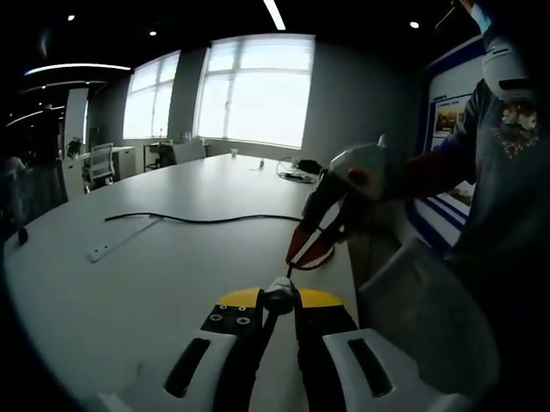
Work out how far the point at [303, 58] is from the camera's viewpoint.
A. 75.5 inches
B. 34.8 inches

A. 75.5 inches

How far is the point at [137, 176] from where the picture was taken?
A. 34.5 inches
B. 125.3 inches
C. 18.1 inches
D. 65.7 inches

A. 34.5 inches

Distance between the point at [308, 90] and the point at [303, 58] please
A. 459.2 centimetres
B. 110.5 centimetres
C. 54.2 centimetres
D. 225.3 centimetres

C. 54.2 centimetres

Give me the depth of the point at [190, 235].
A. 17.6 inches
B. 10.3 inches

A. 17.6 inches

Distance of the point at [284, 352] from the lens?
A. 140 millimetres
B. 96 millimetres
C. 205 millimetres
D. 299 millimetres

C. 205 millimetres

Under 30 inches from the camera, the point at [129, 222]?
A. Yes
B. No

A. Yes

